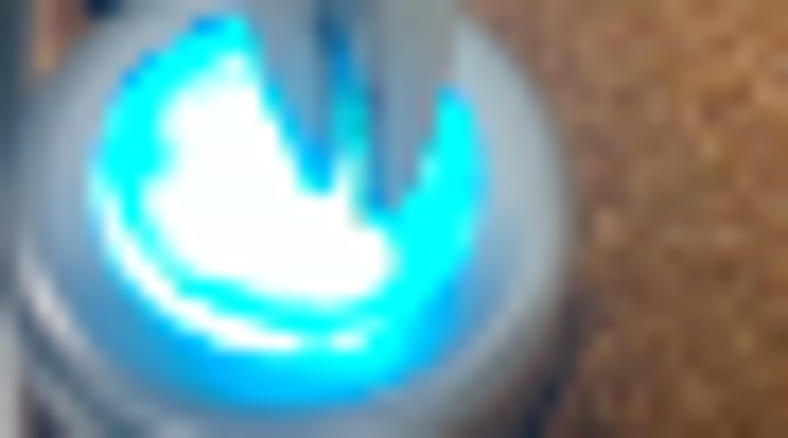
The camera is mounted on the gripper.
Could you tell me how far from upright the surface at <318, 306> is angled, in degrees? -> 66 degrees.
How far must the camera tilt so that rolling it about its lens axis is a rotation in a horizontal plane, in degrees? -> 29 degrees.
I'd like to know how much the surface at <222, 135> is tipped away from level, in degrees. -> 6 degrees.
